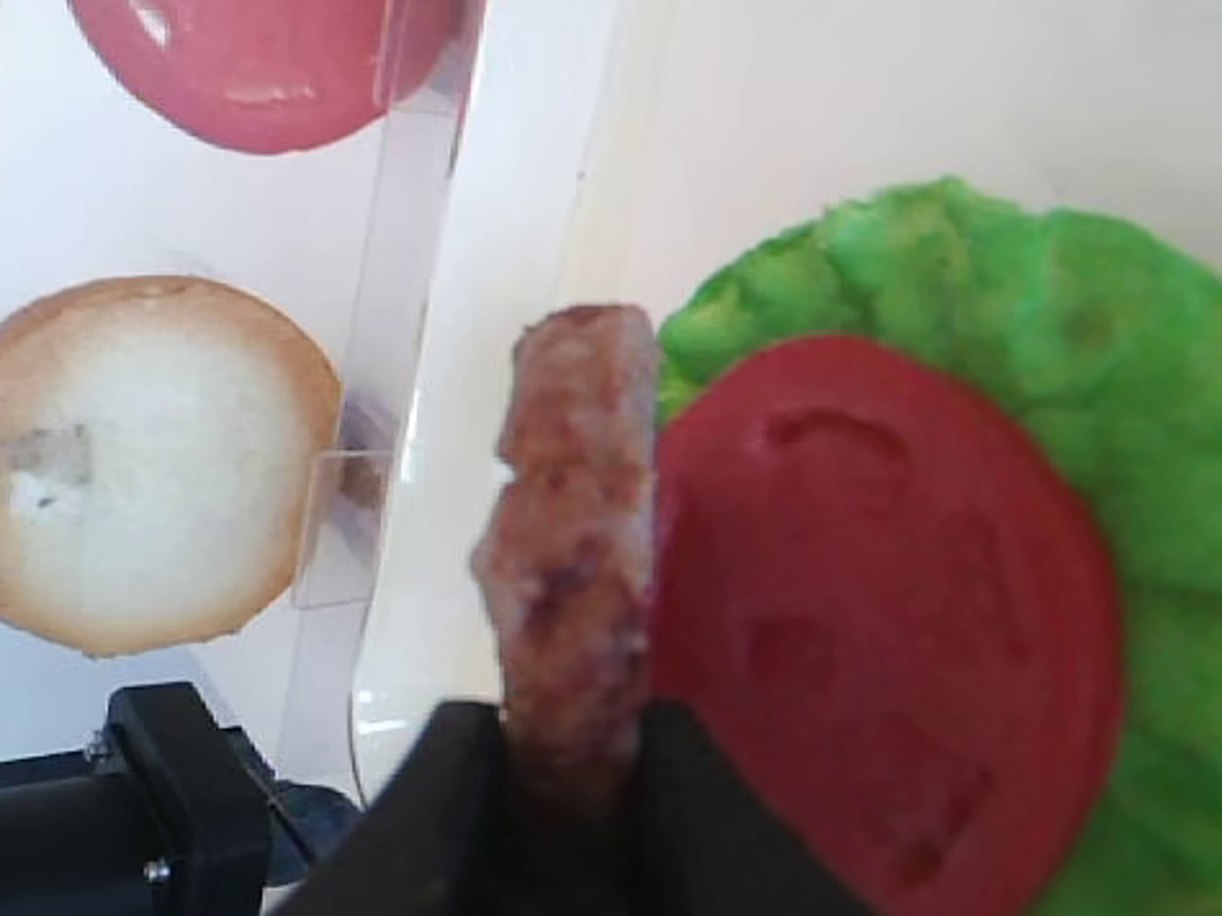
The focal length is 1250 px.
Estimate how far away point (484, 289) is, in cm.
25.4
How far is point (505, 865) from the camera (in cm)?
11.4
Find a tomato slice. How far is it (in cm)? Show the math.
Location: (891, 629)
Opposite edges: (690, 409), (1087, 813)
Size in pixels = sqrt((1087 - 690)^2 + (813 - 409)^2) = 566 px
Physical size ≈ 7.4 cm
Distance = focal length * physical size / size in pixels = 1250 * 7.4 / 566 = 16.3 cm
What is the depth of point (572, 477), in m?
0.11
